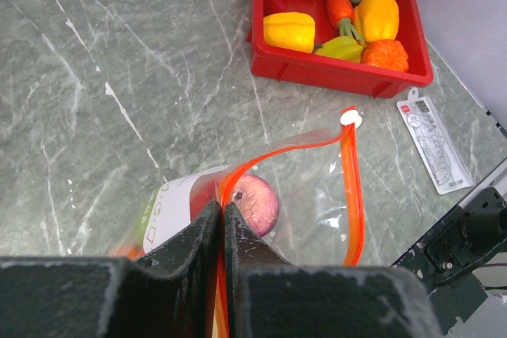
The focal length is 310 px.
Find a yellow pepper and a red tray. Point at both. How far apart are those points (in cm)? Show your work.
Yellow pepper: at (372, 22), depth ≈ 50.4 cm
Red tray: at (279, 63), depth ≈ 44.2 cm
Gap across the image ≈ 18.9 cm
Depth gap = 50.4 - 44.2 = 6.2 cm
Total distance = sqrt(gap across the image^2 + depth gap^2) = sqrt(18.9^2 + 6.2^2) = 19.9 cm
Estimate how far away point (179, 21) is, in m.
0.480
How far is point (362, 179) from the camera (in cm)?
47.0
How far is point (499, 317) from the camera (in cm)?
44.9
